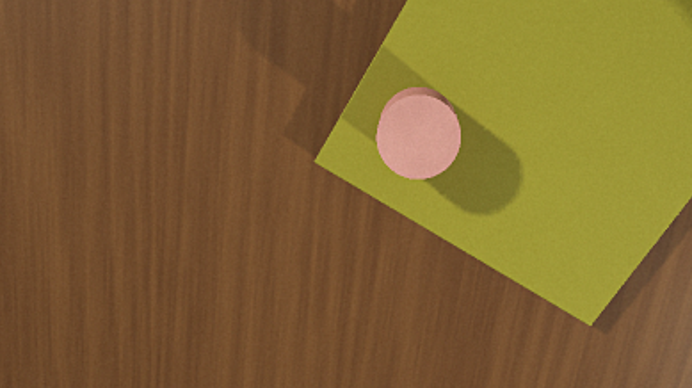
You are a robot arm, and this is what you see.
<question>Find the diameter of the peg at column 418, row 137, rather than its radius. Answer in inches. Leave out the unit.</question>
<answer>1.6</answer>
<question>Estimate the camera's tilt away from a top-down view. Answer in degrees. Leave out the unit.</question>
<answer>15</answer>
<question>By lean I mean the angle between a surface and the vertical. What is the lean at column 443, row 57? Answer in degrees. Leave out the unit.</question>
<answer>90</answer>
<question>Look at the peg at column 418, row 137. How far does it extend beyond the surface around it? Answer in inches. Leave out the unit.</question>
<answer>1.3</answer>
